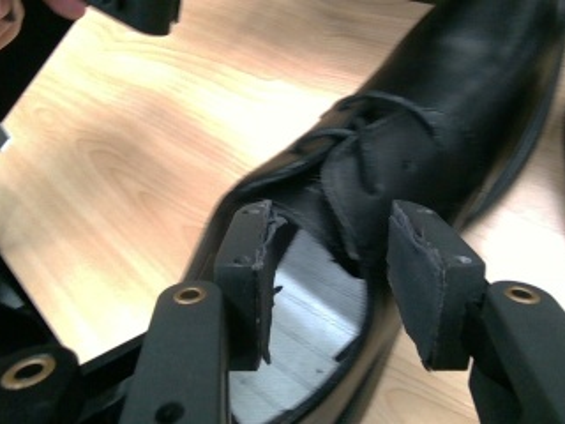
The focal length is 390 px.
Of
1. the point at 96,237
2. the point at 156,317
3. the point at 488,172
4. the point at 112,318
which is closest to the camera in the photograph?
the point at 156,317

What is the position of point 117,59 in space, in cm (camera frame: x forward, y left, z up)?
(39.5, 16.7, 15.5)

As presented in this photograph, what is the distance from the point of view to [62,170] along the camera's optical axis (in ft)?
1.219

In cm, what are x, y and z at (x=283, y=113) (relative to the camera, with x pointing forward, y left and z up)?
(27.8, -0.1, 7.1)

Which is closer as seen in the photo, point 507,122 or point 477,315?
point 477,315

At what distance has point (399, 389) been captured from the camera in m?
0.188

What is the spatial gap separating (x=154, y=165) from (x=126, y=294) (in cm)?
10.4

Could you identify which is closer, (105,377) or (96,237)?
(105,377)

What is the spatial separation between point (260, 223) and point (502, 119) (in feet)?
0.427

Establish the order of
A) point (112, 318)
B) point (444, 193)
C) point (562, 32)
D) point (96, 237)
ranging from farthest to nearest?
point (96, 237) > point (112, 318) > point (562, 32) > point (444, 193)

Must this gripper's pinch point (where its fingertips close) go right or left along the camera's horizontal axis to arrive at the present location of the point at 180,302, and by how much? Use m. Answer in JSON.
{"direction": "left", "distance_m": 0.032}

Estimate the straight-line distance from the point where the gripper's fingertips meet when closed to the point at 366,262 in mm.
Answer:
14

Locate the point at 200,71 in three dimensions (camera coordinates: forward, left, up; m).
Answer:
(0.333, 0.070, 0.121)

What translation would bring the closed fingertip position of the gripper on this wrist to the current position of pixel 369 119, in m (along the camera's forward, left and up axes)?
(0.029, -0.018, 0.041)

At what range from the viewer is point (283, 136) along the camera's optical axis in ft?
0.890

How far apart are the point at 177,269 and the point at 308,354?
11.3 cm

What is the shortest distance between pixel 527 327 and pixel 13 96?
566 millimetres

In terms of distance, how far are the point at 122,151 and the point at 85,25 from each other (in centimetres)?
20.7

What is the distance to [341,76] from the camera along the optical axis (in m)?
0.266

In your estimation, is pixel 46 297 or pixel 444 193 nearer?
pixel 444 193

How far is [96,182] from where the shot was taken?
0.344 m

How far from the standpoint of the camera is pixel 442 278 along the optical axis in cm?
7.0

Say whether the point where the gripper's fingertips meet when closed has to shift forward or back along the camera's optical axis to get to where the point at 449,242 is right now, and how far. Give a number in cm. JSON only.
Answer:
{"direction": "back", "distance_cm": 3.6}

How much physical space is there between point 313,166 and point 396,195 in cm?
3.0

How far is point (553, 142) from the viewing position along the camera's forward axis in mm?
193

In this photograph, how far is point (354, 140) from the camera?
0.432 ft

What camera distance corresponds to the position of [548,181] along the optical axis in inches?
7.41
